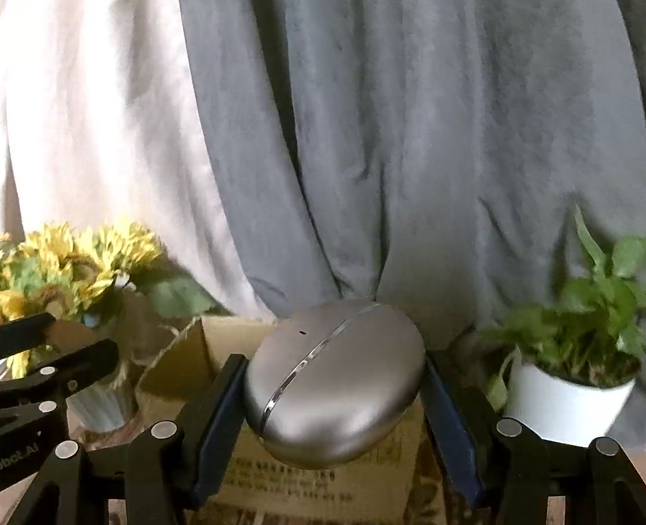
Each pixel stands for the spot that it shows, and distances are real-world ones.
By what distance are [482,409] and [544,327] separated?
0.222 metres

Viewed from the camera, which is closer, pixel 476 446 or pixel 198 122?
pixel 476 446

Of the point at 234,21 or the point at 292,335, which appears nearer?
the point at 292,335

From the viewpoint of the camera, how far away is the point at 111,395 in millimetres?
366

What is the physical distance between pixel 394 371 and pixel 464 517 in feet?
0.986

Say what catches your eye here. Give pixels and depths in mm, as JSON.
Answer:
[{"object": "smooth silver oval metal case", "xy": [335, 384], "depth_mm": 88}, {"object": "box", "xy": [329, 482], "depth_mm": 244}]

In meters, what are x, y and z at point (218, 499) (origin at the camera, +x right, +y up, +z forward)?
(-0.106, -0.234, 0.284)

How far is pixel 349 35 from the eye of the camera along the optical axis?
0.315 meters

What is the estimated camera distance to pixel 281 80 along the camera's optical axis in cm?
35.5

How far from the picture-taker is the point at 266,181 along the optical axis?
360mm

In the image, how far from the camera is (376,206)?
1.269ft

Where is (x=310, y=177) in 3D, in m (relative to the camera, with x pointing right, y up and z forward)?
(-0.014, 0.091, 0.368)

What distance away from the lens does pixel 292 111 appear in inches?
14.18

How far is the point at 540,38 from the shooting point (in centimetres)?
24.9

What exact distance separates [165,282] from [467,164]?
36.8cm

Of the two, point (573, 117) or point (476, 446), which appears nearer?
point (476, 446)

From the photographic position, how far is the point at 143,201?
0.405 metres

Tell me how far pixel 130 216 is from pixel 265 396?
1.374ft
